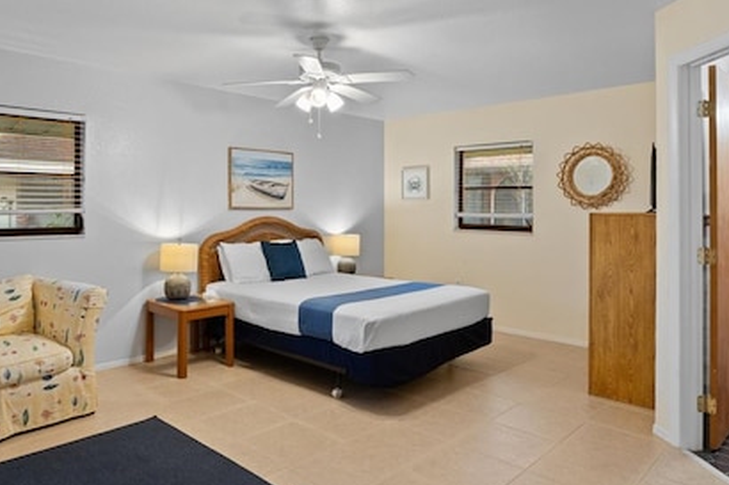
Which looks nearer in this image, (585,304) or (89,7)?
(89,7)

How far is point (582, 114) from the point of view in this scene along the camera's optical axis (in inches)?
208

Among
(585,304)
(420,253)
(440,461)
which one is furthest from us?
(420,253)

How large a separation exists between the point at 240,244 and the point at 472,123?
2.96 m

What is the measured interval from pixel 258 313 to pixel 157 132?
188 centimetres

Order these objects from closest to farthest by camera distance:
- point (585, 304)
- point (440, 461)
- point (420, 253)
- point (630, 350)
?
point (440, 461) < point (630, 350) < point (585, 304) < point (420, 253)

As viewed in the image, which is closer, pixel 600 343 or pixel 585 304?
pixel 600 343

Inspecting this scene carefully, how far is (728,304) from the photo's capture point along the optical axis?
3221 mm

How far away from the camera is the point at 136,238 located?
4.46 meters

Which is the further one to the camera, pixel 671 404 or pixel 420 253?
pixel 420 253

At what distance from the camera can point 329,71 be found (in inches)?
139

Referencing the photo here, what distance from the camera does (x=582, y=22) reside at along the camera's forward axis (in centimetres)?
340

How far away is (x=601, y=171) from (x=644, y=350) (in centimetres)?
205

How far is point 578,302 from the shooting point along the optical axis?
540 centimetres

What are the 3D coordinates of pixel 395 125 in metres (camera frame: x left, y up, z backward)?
(-0.38, 1.52, -6.82)

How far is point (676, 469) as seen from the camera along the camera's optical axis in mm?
2893

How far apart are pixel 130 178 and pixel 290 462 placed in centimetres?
286

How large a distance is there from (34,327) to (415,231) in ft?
14.3

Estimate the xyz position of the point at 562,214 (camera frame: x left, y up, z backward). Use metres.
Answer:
(-1.95, 0.29, -5.47)

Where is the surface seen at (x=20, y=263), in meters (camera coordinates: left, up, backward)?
(2.61, -0.16, -3.76)

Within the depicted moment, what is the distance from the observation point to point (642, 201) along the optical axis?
5.02 m

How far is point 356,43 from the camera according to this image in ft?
11.9

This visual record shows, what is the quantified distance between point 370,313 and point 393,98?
2793 mm
